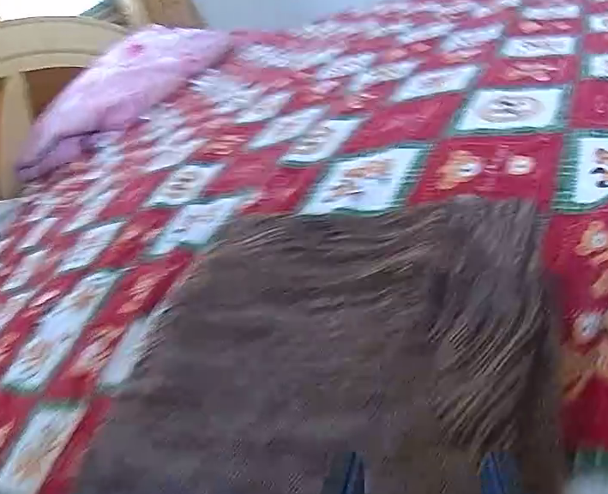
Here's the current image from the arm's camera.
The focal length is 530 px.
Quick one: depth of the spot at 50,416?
35.1 cm
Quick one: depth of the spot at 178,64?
133.9 cm
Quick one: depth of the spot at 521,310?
19.9 cm
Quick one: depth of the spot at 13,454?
33.7 cm
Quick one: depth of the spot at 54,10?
163.4 cm
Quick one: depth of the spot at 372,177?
38.4 cm
